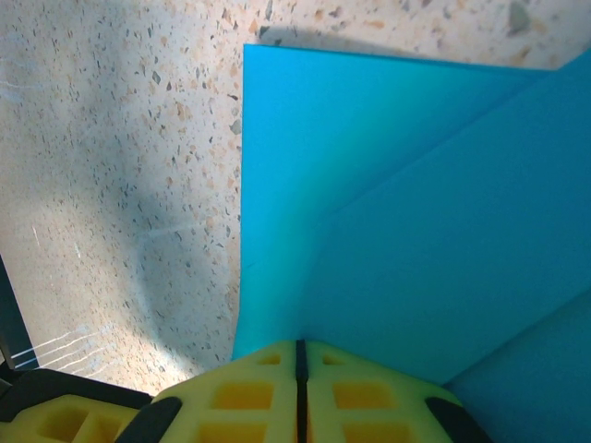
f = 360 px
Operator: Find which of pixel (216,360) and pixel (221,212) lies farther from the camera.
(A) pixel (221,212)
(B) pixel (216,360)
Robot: B
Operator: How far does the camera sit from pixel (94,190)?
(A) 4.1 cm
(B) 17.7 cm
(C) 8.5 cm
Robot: B
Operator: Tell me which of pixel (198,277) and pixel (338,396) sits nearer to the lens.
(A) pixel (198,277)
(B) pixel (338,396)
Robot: B
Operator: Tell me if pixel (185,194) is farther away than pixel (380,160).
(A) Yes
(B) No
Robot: A
